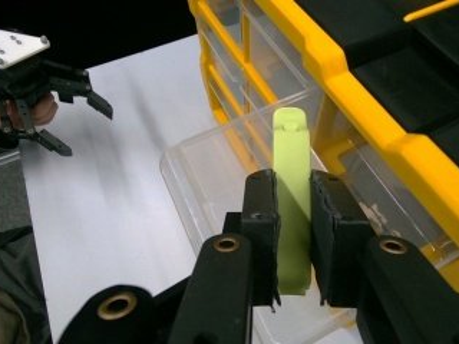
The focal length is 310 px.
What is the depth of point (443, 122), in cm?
15.7
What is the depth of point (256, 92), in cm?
31.4
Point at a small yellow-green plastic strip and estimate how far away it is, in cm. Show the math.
Pixel: (291, 132)
Endpoints: (291, 108), (291, 294)
Apparent span = 294 - 108 = 186 px
Actual span ≈ 5.6 cm
Depth = focal length * actual span / apparent span = 310 * 5.6 / 186 = 9.3 cm
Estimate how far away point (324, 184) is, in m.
0.086
